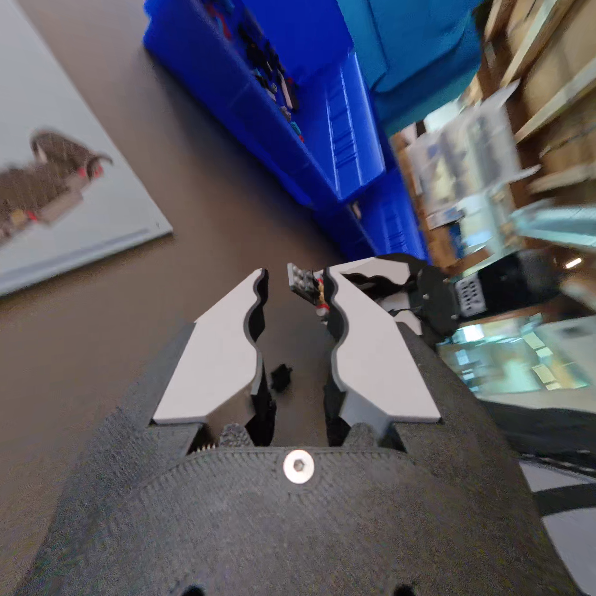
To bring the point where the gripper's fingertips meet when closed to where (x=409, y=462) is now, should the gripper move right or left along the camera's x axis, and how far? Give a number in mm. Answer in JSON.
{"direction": "right", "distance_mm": 23}

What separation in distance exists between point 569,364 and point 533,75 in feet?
17.553

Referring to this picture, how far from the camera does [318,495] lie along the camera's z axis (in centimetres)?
4.6

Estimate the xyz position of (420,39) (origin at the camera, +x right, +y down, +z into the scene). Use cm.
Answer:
(19.5, -41.1, 39.7)

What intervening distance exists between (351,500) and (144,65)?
0.837 feet

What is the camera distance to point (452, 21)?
1.239ft

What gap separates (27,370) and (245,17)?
0.450 m

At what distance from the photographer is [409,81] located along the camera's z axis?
0.432 meters

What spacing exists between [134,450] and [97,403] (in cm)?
6.1

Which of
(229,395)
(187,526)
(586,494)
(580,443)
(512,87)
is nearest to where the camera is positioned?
(187,526)

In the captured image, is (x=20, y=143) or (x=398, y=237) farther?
(x=398, y=237)

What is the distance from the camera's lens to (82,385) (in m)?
0.097

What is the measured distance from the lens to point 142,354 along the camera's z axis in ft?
0.388

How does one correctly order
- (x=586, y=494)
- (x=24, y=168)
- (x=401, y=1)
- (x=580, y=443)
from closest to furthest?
(x=24, y=168), (x=586, y=494), (x=580, y=443), (x=401, y=1)

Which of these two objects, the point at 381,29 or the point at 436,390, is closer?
the point at 436,390

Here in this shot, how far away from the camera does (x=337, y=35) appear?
36.3 cm

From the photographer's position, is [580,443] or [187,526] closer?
[187,526]

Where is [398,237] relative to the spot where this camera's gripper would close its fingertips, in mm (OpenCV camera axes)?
(187, -96, 313)

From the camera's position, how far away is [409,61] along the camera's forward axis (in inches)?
16.26

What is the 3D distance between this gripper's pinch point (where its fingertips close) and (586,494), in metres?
0.273

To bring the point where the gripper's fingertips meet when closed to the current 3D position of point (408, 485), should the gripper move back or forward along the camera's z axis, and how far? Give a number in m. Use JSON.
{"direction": "back", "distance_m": 0.105}

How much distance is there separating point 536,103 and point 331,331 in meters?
7.627

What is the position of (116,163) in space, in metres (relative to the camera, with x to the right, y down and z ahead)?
(-0.096, -0.071, 0.132)

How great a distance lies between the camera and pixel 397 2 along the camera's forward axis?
0.388 meters

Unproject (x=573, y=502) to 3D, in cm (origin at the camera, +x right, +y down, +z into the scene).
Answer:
(20.4, 15.1, 18.5)

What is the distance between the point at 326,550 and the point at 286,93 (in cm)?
45.7

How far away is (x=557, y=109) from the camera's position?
13.087 feet
